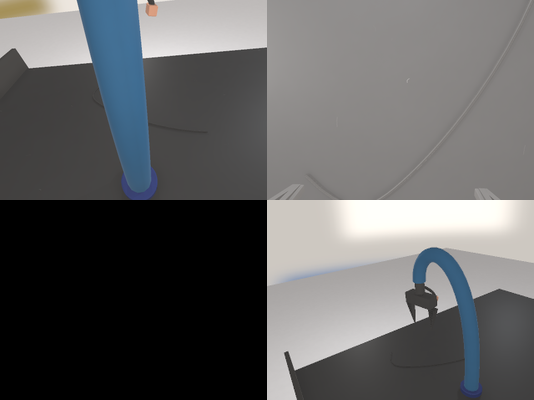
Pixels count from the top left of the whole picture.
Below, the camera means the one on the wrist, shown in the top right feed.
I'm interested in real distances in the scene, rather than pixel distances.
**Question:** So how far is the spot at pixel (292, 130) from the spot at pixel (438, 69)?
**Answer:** 24.4 cm

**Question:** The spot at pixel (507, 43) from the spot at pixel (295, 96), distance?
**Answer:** 32.2 cm

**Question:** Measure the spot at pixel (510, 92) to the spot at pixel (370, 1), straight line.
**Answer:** 24.4 cm

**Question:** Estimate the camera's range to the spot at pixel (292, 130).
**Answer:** 31.0 cm

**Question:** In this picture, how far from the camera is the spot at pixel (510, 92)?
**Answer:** 29.9 cm

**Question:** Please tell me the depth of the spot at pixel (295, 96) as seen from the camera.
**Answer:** 30.0 cm

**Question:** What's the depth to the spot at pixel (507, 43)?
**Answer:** 28.6 cm

